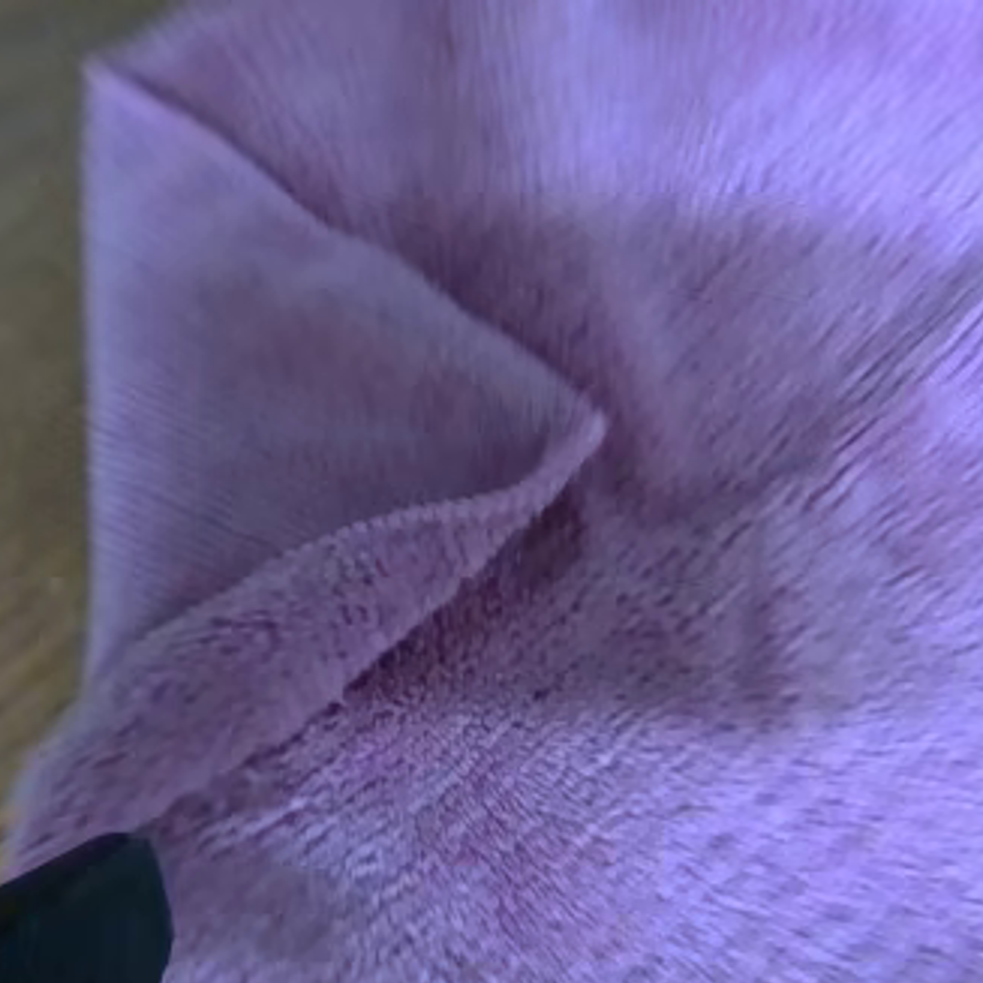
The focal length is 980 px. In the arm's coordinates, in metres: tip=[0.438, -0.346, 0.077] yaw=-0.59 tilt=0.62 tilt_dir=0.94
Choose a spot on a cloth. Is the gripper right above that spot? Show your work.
Cloth: pixel (819, 506)
Going straight down, the gripper lands at: (603, 808)
Error right in the picture: about 0.037 m
Error up in the picture: about 0.054 m
Picture right, in the arm's axes = (cos(yaw), sin(yaw)) = (cos(-0.59), sin(-0.59)) = (0.831, -0.556)
Picture up, in the arm's axes = (-sin(yaw), cos(yaw)) = (0.556, 0.831)
Move = error right * picture right + error up * picture up = 0.037 * (0.831, -0.556) + 0.054 * (0.556, 0.831) = (0.061, 0.024) m
Target = tip + move = (0.438, -0.346) + (0.061, 0.024) = (0.499, -0.322) m
Length of the move = sqrt(0.061^2 + 0.024^2) = 0.066 m
Lined up (within 0.02 m)? 0.066 >= 0.02, so no
